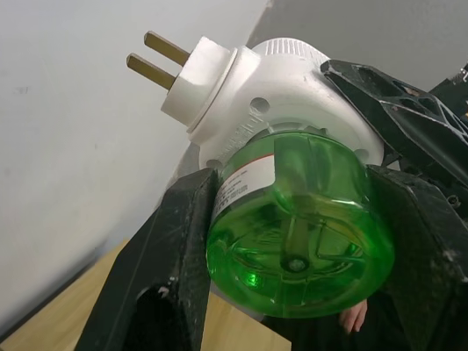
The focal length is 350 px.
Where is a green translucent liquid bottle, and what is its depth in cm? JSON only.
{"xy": [299, 246], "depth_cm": 7.9}
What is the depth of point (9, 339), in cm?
32.3
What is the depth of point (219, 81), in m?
0.101
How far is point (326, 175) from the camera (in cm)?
8.0
